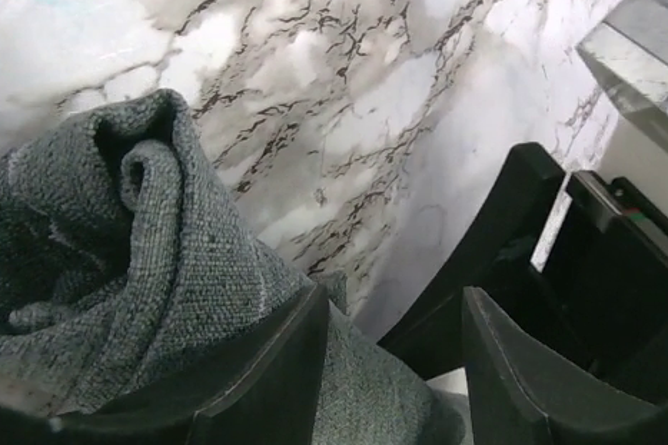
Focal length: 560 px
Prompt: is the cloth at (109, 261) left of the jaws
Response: yes

